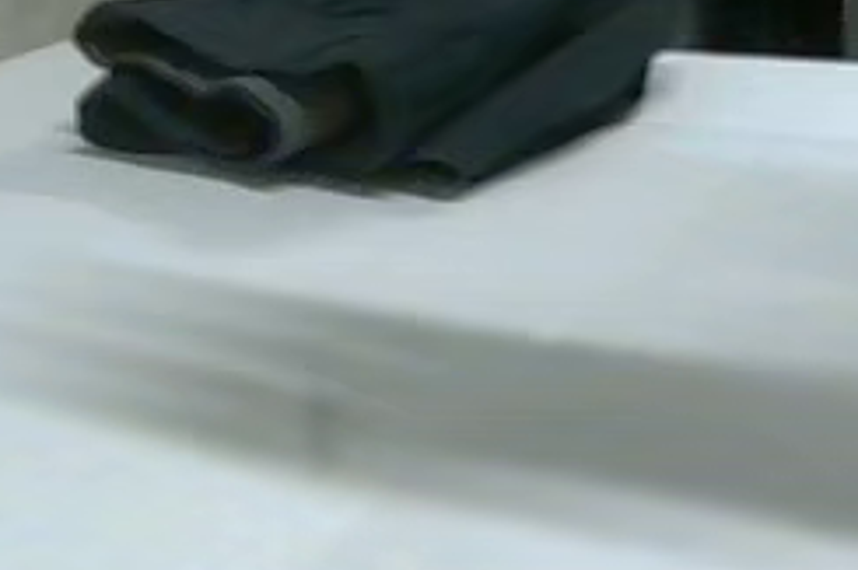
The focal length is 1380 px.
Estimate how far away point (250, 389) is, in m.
0.40
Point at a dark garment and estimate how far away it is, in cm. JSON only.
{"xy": [443, 54], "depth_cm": 55.8}
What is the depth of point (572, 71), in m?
0.60
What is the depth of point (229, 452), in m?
0.37
